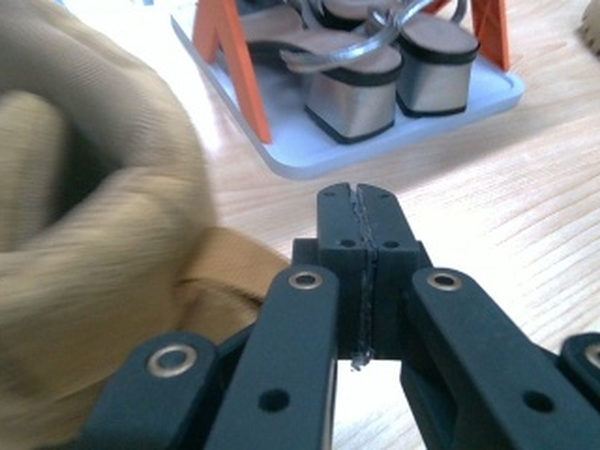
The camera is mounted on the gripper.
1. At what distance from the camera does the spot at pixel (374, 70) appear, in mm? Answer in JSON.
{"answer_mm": 245}
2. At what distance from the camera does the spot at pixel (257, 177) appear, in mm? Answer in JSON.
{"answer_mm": 273}
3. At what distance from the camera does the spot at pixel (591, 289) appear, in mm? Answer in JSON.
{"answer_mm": 228}
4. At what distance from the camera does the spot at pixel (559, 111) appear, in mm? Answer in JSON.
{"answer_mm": 338}
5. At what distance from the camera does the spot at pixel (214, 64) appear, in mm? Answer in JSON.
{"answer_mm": 332}
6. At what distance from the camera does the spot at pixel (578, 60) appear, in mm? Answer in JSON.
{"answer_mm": 395}
